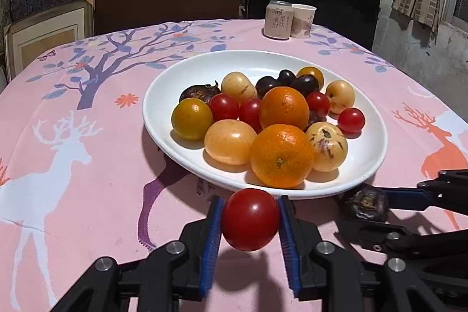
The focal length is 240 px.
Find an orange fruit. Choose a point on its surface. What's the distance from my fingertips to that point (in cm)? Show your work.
Where the fingertips would meet: at (248, 206), depth ≈ 13.1 cm
Orange fruit: at (281, 150), depth ≈ 15.8 cm
Forward = object depth - fingertip depth = 15.8 - 13.1 = 2.7 cm
Right of the fingertips ≈ 2.2 cm
Down from the fingertips ≈ -3.1 cm
Distance = sqrt(forward^2 + right^2 + down^2) = sqrt(2.7^2 + 2.2^2 + (-3.1)^2) = 4.7 cm
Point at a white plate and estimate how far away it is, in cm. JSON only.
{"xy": [204, 69], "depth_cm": 30.0}
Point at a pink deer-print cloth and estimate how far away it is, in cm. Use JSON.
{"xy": [88, 187], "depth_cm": 17.0}
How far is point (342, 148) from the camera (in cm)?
18.2
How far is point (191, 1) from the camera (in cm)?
111.3
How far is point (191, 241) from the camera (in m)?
0.085
